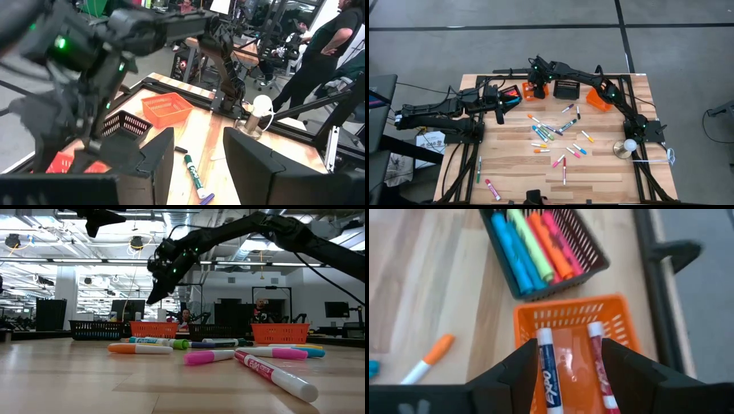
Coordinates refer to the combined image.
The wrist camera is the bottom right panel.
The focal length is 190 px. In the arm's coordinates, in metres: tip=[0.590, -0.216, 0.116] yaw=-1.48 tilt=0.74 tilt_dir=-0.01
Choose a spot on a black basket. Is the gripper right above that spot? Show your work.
Black basket: pixel (593, 251)
Spot straight below the gripper: (553, 362)
Gap right in the picture: about 0.044 m
Gap up in the picture: about 0.124 m
Picture right, in the arm's axes = (cos(yaw), sin(yaw)) = (cos(-1.48), sin(-1.48)) = (0.091, -0.996)
Picture up, in the arm's axes = (-sin(yaw), cos(yaw)) = (0.996, 0.091)
Move = gap right * picture right + gap up * picture up = 0.044 * (0.091, -0.996) + 0.124 * (0.996, 0.091) = (0.128, -0.033) m
New position = tip + move = (0.590, -0.216) + (0.128, -0.033) = (0.718, -0.249) m
Distance to move = sqrt(0.128^2 + (-0.033)^2) = 0.132 m
Lined up (within 0.02 m)? 0.132 >= 0.02, so no
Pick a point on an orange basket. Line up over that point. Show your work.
Orange basket: pixel (575, 317)
Spot straight below the gripper: (553, 362)
Gap right in the picture: about 0.024 m
Gap up in the picture: about 0.050 m
Picture right, in the arm's axes = (cos(yaw), sin(yaw)) = (cos(-1.48), sin(-1.48)) = (0.091, -0.996)
Picture up, in the arm's axes = (-sin(yaw), cos(yaw)) = (0.996, 0.091)
Move = gap right * picture right + gap up * picture up = 0.024 * (0.091, -0.996) + 0.050 * (0.996, 0.091) = (0.052, -0.019) m
New position = tip + move = (0.590, -0.216) + (0.052, -0.019) = (0.642, -0.235) m
Distance to move = sqrt(0.052^2 + (-0.019)^2) = 0.055 m
Lined up before moving (within 0.02 m)? 0.055 >= 0.02, so no
